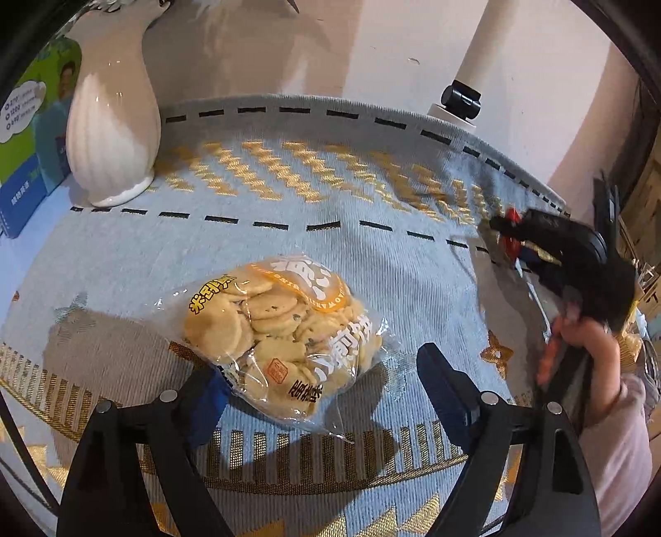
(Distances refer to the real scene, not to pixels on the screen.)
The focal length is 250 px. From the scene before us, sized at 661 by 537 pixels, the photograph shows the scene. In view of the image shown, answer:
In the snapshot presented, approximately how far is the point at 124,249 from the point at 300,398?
15.5 cm

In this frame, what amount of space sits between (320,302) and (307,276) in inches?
0.54

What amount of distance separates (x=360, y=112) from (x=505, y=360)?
0.759ft

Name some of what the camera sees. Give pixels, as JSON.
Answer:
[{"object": "ribbed white ceramic vase", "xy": [112, 136]}]

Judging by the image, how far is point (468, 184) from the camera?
213mm

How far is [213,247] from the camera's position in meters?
0.157

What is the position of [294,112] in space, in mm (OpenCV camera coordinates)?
(-29, -140, 182)

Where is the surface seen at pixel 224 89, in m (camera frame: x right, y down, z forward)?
(-0.111, -0.201, 0.200)

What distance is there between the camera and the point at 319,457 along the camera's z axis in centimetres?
9.4

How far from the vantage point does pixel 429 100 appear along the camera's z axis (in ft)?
0.714

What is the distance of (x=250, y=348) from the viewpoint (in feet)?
0.286

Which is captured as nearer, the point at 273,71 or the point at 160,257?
the point at 160,257

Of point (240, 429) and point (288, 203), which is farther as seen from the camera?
point (288, 203)

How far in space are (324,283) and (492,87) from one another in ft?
1.036

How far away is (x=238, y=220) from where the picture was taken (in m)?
0.179

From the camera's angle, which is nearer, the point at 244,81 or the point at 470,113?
the point at 470,113

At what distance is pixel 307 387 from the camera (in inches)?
3.37

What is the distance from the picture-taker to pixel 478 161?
0.190 m
